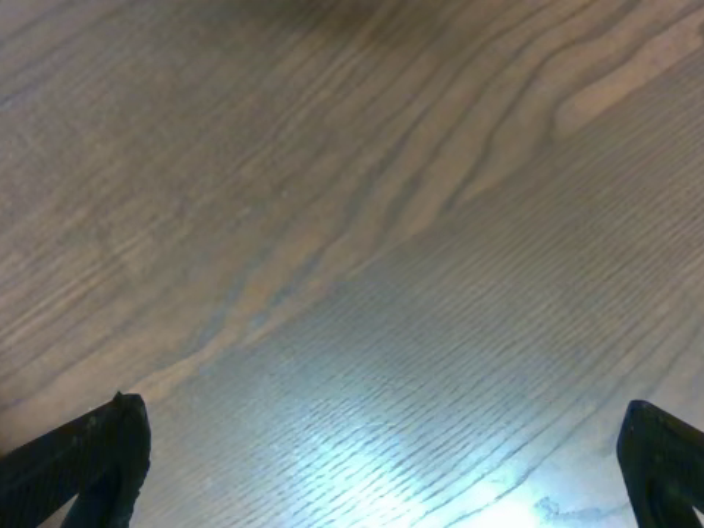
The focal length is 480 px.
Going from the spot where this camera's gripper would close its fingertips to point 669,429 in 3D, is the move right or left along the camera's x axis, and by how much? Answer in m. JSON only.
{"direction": "right", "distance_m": 0.048}

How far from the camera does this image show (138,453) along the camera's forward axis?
95mm

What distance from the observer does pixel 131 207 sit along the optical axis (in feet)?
0.927

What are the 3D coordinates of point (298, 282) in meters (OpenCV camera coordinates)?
(-0.031, 0.011, 0.282)

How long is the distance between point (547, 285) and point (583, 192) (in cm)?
5.8

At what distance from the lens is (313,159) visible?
0.902ft

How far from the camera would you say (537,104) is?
26.6 cm

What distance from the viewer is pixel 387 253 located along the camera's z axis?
27.7 centimetres

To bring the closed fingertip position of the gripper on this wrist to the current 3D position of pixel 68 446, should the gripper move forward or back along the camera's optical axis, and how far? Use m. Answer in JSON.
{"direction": "back", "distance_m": 0.020}

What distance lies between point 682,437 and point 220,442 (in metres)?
0.268

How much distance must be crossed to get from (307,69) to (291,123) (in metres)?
0.032

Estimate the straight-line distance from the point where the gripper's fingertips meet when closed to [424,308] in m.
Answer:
0.189

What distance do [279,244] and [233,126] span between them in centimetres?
7.1

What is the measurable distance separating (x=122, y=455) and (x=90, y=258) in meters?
0.229

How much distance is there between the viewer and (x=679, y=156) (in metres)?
0.264

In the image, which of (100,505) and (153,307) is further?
(153,307)

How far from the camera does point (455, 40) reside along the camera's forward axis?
0.869 feet

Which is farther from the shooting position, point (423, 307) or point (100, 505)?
point (423, 307)

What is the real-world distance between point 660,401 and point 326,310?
21.1 centimetres

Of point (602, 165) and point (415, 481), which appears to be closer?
point (602, 165)

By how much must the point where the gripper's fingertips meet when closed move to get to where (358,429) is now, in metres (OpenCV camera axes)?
(-0.002, 0.065, 0.193)

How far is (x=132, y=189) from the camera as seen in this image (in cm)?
28.2

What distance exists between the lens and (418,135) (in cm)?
27.1

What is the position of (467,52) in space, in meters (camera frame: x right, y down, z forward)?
(0.066, -0.120, 0.265)

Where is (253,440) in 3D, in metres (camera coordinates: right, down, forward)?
(-0.059, 0.107, 0.292)
